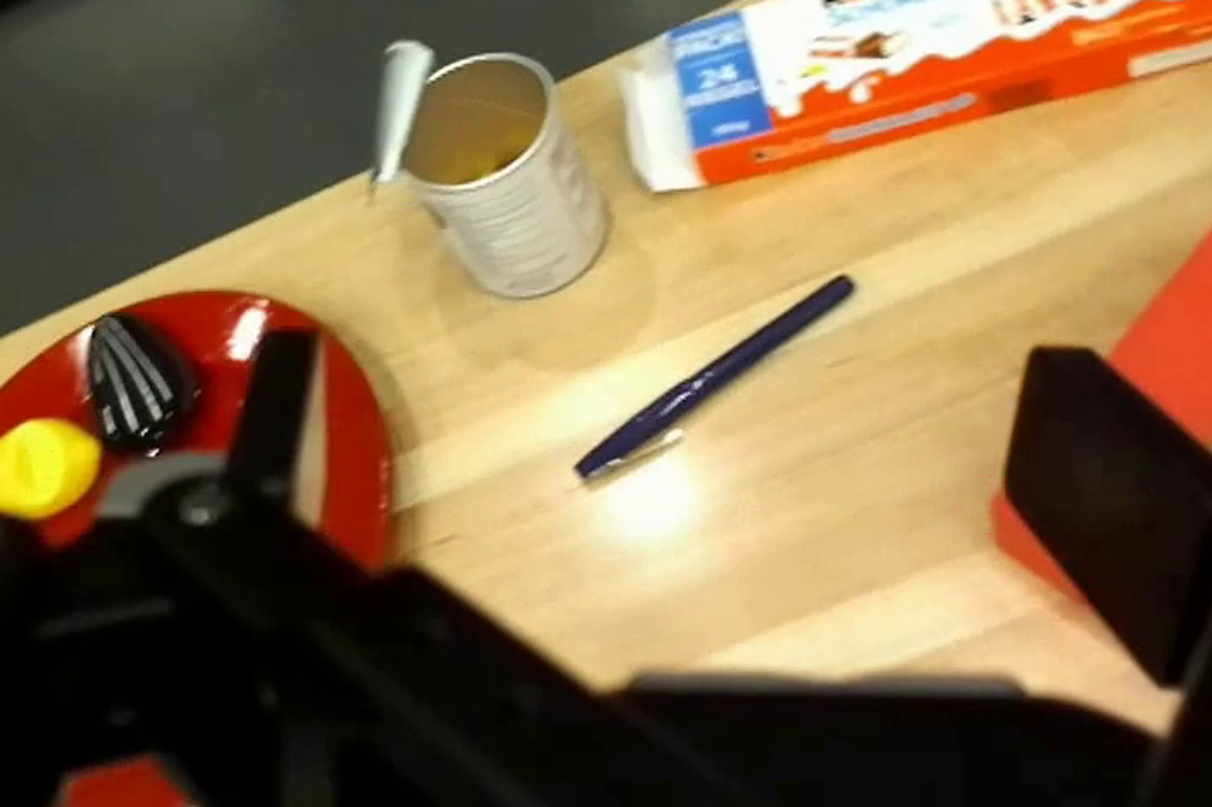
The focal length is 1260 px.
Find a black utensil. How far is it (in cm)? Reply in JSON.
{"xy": [142, 383], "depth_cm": 62.0}
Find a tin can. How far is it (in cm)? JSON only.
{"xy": [528, 211], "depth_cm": 54.9}
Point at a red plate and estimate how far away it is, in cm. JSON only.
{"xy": [361, 433], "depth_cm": 58.5}
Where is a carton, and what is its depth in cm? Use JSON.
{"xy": [976, 28], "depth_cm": 56.5}
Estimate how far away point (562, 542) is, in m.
0.536
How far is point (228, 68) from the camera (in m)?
2.624
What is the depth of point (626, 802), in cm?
7.2
